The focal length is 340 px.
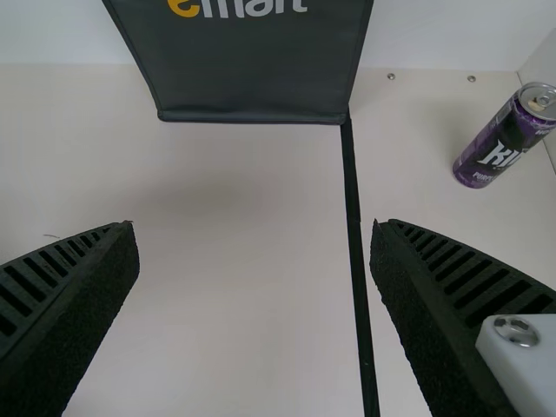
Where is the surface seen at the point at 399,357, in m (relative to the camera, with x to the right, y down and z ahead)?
(0.141, 0.175, 0.397)

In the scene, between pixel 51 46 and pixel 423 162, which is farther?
pixel 51 46

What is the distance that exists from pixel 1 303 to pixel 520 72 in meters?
0.755

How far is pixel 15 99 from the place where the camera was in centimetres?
55.3

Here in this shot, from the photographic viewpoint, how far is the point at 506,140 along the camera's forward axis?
0.399 m

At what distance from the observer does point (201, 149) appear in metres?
0.515

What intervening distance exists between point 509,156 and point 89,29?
24.81 inches

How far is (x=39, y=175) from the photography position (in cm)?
49.3

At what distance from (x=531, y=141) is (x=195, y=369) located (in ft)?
1.525

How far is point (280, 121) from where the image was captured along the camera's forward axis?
1.750ft

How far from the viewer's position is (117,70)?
0.581m

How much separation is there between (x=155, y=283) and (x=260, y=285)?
133mm

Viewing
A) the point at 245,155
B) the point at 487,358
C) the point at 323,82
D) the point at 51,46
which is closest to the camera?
the point at 487,358

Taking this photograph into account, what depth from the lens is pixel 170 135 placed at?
525mm

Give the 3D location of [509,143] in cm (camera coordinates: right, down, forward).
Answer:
(27.3, -7.6, 39.9)

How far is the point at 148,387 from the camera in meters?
0.380

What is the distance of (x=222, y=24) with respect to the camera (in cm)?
38.5

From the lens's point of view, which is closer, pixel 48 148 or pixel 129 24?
pixel 129 24

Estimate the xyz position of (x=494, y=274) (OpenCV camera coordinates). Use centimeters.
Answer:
(5.1, 1.5, 7.9)

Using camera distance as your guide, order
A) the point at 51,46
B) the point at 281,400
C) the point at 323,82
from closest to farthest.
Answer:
the point at 281,400 < the point at 323,82 < the point at 51,46

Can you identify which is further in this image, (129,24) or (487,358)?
(129,24)

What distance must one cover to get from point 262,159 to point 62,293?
0.443 meters

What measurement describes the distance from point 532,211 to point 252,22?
458mm
